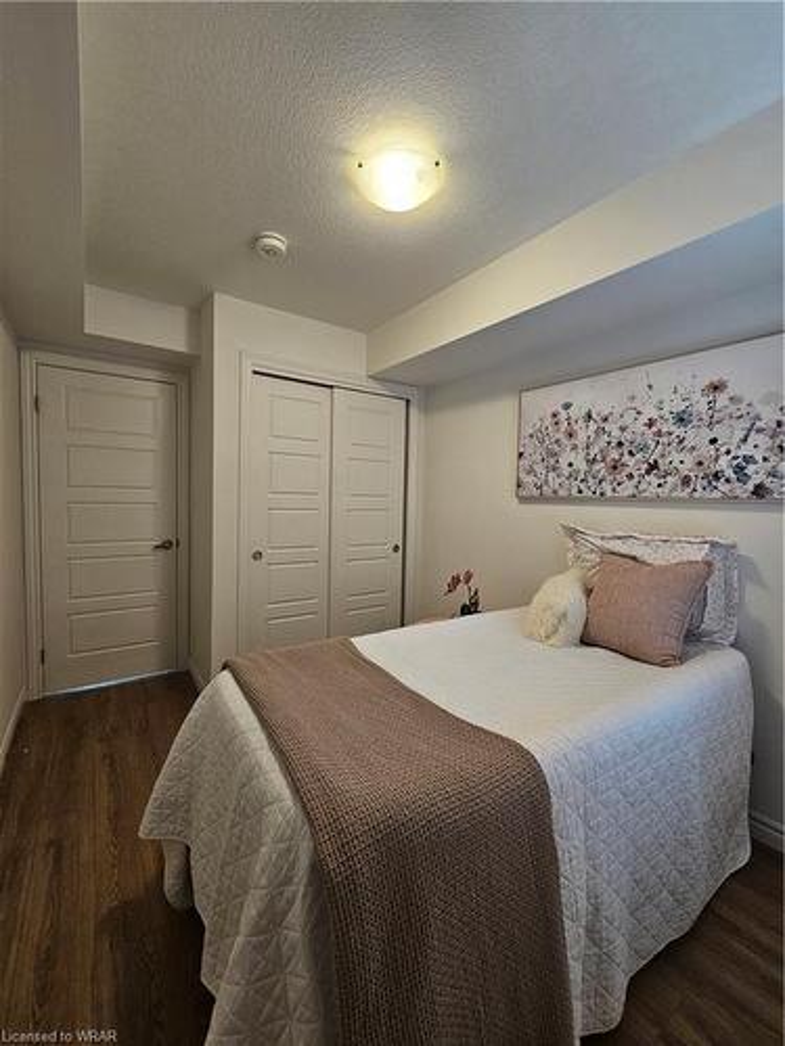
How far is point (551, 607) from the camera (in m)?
1.814
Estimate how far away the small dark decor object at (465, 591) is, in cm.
289.3
